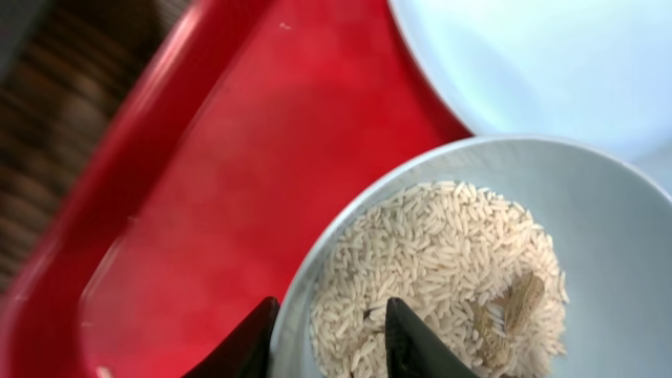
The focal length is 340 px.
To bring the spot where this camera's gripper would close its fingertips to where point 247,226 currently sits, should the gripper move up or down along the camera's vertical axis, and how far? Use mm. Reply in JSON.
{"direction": "up", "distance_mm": 21}

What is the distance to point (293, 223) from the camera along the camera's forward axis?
12.2 centimetres

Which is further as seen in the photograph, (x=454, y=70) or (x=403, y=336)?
(x=454, y=70)

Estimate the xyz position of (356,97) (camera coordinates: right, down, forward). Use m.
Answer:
(0.009, -0.033, 0.123)

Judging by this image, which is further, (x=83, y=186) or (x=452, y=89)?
(x=452, y=89)

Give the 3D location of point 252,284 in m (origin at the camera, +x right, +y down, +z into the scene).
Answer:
(-0.029, 0.034, 0.121)

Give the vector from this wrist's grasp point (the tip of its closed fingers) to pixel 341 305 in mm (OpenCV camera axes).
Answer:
(3, 3, 15)

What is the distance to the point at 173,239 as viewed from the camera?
0.117 m

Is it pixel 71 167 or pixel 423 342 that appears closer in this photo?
pixel 423 342

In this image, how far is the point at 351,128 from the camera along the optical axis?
0.405 ft

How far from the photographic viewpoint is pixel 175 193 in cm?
11.7

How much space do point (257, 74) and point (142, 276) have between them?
0.080m

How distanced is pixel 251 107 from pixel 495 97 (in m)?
0.090

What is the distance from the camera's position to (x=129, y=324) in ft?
0.381

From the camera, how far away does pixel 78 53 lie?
0.112m

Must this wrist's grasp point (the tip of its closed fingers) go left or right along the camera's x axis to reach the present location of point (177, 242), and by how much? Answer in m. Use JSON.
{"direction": "left", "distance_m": 0.053}

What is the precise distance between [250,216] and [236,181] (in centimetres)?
1.3

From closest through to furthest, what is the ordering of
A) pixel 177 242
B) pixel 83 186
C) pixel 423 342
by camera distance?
pixel 423 342 < pixel 83 186 < pixel 177 242

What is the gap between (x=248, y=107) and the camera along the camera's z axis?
11.8 centimetres

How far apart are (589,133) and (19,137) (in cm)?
20.7

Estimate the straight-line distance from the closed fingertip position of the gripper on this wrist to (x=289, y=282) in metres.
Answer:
0.032

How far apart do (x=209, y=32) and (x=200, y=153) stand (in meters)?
0.039

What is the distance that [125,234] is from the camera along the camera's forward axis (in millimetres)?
115

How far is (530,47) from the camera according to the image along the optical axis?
0.129 m

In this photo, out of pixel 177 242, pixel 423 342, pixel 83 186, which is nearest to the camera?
pixel 423 342

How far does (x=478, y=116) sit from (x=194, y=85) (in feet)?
0.329

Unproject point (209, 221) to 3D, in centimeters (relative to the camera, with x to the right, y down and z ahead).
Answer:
(-4.3, 1.1, 11.8)
